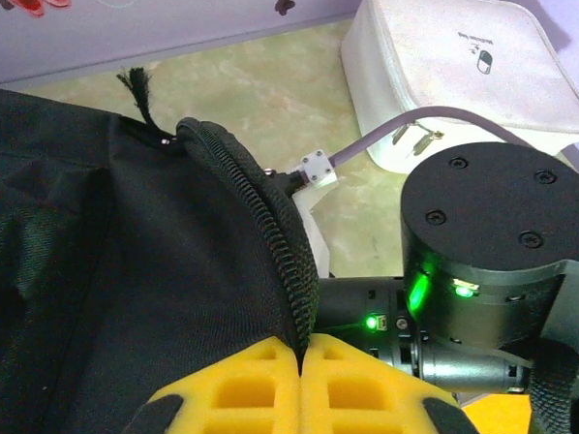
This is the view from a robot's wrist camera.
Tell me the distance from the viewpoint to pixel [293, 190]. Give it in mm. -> about 220 millimetres
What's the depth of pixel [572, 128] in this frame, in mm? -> about 411 millimetres
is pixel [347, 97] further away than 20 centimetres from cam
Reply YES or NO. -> YES
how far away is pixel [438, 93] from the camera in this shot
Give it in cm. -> about 37.6 centimetres
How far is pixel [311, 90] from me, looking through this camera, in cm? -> about 46.6 centimetres
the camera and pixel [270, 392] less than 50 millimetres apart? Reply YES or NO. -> NO
